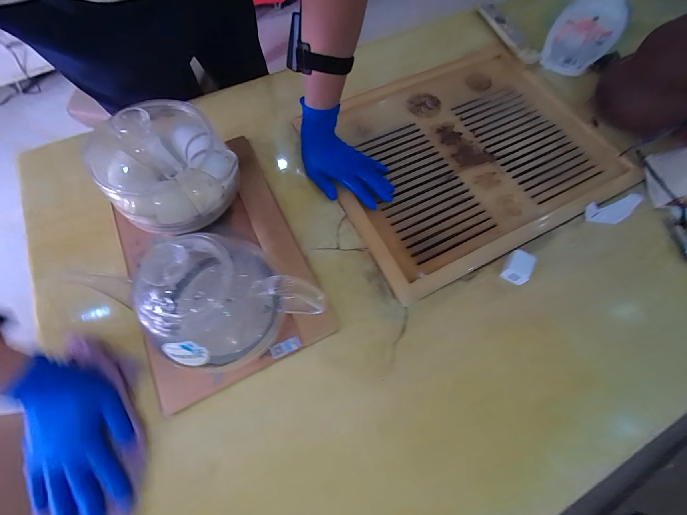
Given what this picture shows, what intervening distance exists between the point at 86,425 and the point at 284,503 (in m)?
0.24

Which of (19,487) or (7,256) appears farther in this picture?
(7,256)

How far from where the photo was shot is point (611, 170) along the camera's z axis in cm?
47.0

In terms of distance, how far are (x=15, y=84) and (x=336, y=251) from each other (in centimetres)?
174.1

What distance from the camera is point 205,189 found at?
0.37m

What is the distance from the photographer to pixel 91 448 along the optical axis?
0.32m

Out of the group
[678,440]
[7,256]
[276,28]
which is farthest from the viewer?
[276,28]

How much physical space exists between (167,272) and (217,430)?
229 mm

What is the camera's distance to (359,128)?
0.53 m

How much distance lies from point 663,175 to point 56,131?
202.1 centimetres

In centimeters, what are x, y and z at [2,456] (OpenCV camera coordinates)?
(-72.9, 42.6, 63.4)

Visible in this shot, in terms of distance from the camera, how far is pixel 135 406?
34.9 centimetres

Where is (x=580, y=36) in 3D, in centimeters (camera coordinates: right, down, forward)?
(41.4, -38.7, 52.0)

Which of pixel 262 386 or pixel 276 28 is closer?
pixel 262 386

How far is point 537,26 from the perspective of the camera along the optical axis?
580 mm

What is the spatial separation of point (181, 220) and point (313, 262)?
17.9 cm

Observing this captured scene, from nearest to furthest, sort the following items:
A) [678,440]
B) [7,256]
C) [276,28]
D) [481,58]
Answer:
[481,58] < [678,440] < [7,256] < [276,28]

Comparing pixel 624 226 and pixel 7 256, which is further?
pixel 7 256

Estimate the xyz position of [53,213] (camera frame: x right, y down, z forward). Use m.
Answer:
(-0.451, -0.069, 0.460)

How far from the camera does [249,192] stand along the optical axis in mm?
459

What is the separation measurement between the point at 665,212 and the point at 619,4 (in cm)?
34.4

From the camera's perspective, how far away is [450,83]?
1.989 ft

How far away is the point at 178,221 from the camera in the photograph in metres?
0.38
